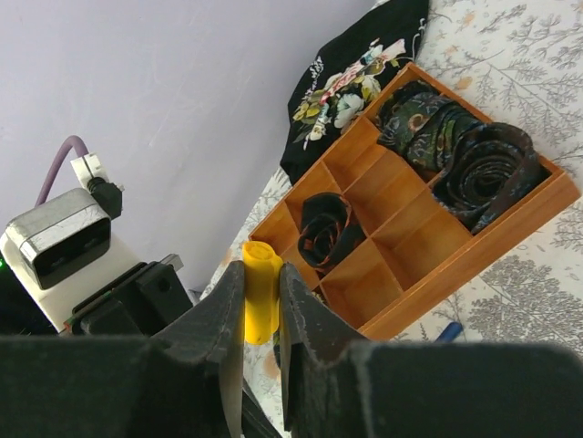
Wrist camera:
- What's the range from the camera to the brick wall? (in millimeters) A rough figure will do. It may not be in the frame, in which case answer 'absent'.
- absent
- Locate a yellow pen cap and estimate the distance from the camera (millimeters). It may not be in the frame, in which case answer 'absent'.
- (262, 294), 145 mm
